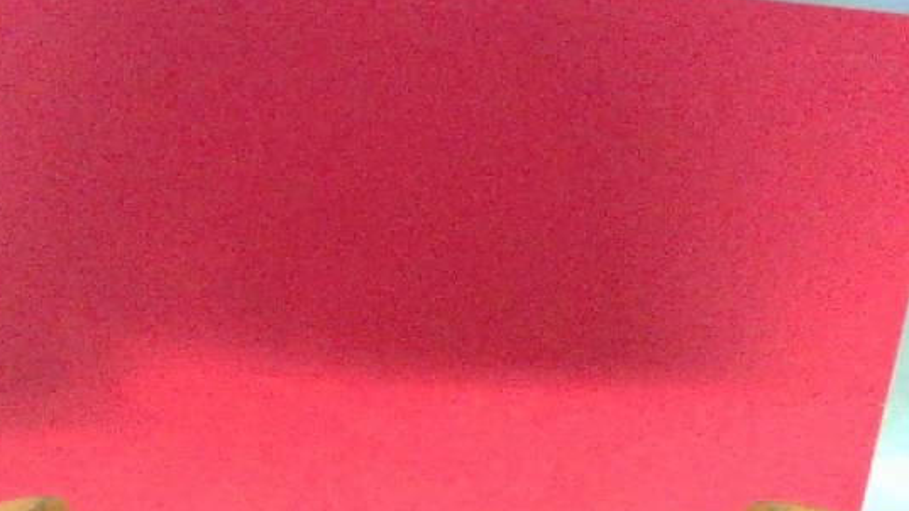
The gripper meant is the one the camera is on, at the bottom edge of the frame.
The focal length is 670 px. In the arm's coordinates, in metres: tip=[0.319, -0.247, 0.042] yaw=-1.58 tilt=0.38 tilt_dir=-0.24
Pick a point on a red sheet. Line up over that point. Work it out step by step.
Red sheet: pixel (407, 302)
Going straight down, the gripper lands at: (390, 428)
Error right in the image ≈ 0.003 m
Error up in the image ≈ 0.023 m
Image right, in the arm's axes = (cos(yaw), sin(yaw)) = (cos(-1.58), sin(-1.58)) = (-0.009, -1.000)
Image up, in the arm's axes = (-sin(yaw), cos(yaw)) = (1.000, -0.009)
Move = error right × image right + error up × image up = 0.003 × (-0.009, -1.000) + 0.023 × (1.000, -0.009) = (0.023, -0.003) m
New position = tip + move = (0.319, -0.247) + (0.023, -0.003) = (0.342, -0.250) m
Length of the move = √(0.023² + (-0.003)²) = 0.023 m
Lined up before the move (within 0.02 m)? 0.023 ≥ 0.02, so no
